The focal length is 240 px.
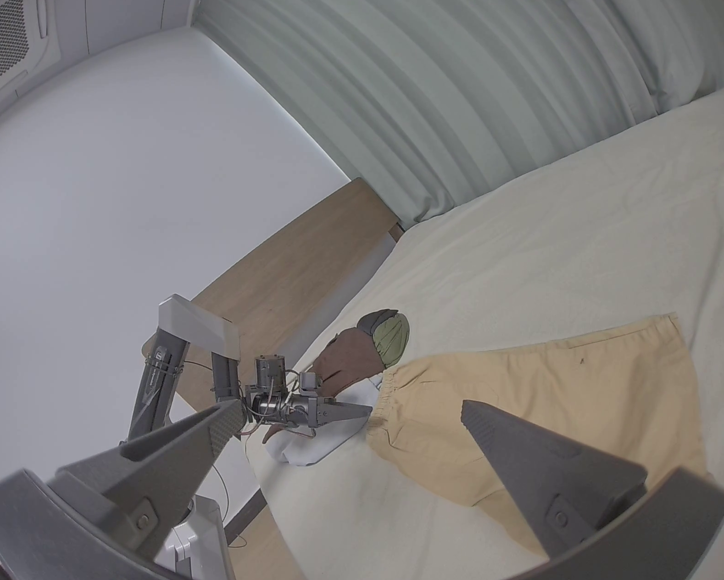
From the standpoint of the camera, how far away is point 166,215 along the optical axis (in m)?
0.870

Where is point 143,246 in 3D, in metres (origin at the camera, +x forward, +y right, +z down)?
(0.797, -0.957, -0.189)

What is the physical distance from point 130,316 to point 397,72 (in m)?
1.622

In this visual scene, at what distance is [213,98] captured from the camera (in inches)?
41.26

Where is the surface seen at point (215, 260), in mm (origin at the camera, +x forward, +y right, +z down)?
(971, -666, -134)

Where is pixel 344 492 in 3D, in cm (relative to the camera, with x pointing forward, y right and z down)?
(33.1, -2.6, 34.4)

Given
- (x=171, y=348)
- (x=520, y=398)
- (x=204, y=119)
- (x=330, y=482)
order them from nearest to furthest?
(x=520, y=398) < (x=171, y=348) < (x=330, y=482) < (x=204, y=119)

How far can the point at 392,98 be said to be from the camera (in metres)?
1.008

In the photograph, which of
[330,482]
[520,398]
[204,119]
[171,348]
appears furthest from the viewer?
[204,119]

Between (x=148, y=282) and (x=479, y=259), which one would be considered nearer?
(x=479, y=259)

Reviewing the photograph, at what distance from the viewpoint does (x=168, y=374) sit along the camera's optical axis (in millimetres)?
298

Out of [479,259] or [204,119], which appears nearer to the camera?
[479,259]

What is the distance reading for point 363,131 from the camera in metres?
1.205

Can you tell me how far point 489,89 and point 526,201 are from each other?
1.769 ft

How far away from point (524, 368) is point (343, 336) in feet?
1.745

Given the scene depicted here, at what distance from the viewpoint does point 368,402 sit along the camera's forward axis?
0.483 meters

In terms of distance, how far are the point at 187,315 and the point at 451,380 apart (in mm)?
437

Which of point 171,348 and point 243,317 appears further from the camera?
point 243,317

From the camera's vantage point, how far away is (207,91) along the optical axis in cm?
103.0

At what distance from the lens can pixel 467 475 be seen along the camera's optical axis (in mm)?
223

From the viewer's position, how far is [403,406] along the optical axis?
0.390 m

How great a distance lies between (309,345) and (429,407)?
0.802 m

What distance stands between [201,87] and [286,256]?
1.281 meters
